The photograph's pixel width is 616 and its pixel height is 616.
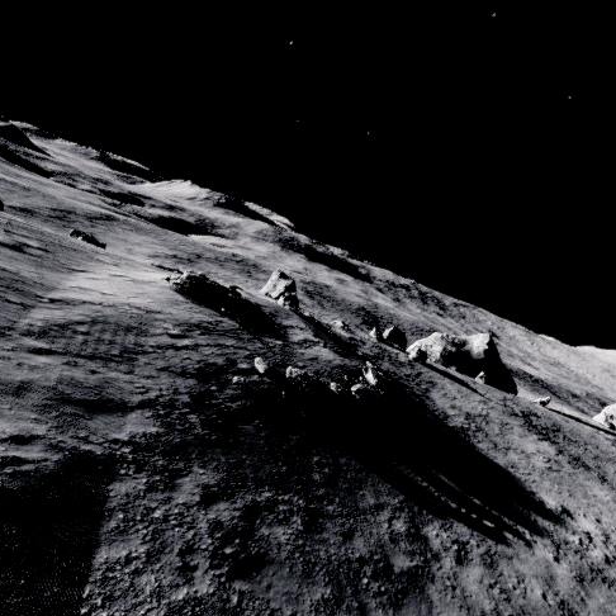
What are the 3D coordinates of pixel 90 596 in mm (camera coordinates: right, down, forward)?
(-3229, 4298, 5418)

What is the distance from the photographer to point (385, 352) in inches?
1461

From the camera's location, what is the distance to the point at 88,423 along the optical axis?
931cm

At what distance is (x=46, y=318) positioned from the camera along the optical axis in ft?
42.7

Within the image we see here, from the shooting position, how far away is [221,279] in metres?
64.5

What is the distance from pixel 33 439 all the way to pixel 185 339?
915cm

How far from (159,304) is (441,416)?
725 inches

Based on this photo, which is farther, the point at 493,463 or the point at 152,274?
the point at 152,274

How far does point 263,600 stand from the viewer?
7.06 metres

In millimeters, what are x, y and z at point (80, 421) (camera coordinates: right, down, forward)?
(-5539, 2783, 9227)

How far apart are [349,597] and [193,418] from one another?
634 cm

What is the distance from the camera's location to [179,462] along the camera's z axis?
32.4ft

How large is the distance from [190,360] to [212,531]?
26.6 feet

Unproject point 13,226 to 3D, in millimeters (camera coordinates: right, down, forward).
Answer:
(-16251, -4422, 21544)

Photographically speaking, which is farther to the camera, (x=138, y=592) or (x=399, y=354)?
(x=399, y=354)

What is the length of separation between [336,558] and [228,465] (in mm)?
3623

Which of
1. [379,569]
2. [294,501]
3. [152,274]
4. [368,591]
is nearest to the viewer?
[368,591]

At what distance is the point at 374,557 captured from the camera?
1036 cm

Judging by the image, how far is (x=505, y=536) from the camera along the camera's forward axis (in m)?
15.0

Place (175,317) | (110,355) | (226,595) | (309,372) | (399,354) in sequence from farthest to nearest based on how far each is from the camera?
(399,354)
(309,372)
(175,317)
(110,355)
(226,595)

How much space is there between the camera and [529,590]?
1233 cm

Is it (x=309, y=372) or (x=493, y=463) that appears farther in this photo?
(x=493, y=463)

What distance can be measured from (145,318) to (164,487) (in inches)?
376
